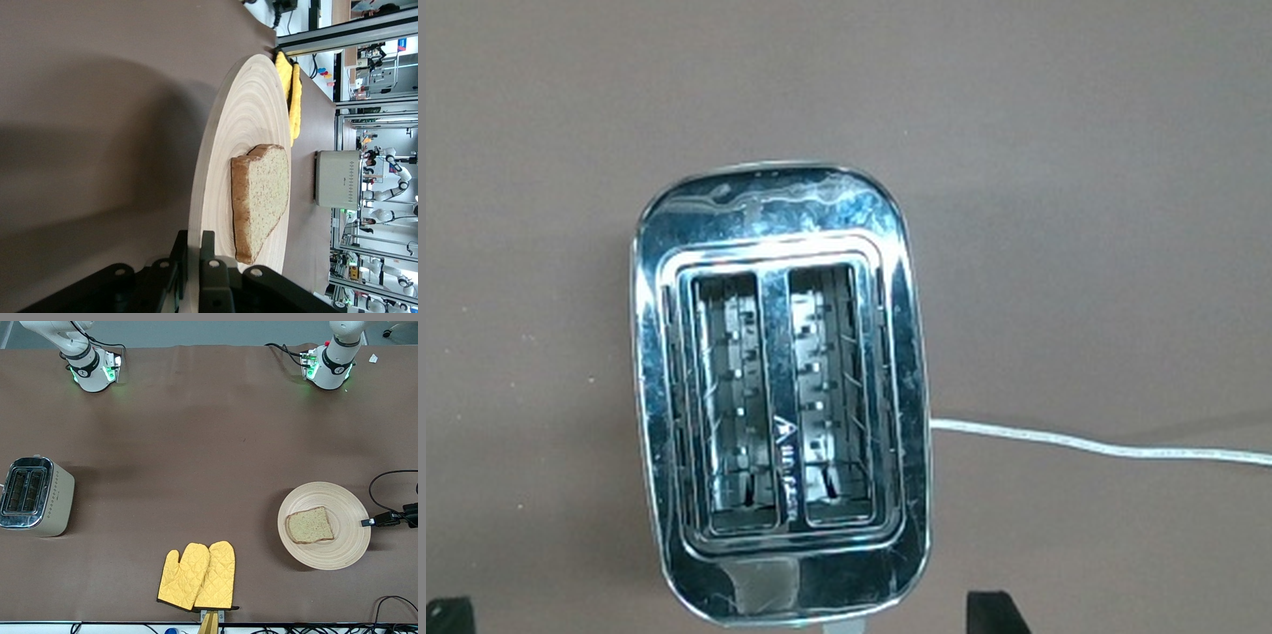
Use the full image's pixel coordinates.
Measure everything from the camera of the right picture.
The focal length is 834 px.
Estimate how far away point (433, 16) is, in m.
0.62
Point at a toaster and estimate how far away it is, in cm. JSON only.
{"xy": [777, 390], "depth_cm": 44.9}
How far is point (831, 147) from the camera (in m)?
0.63
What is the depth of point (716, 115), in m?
0.63
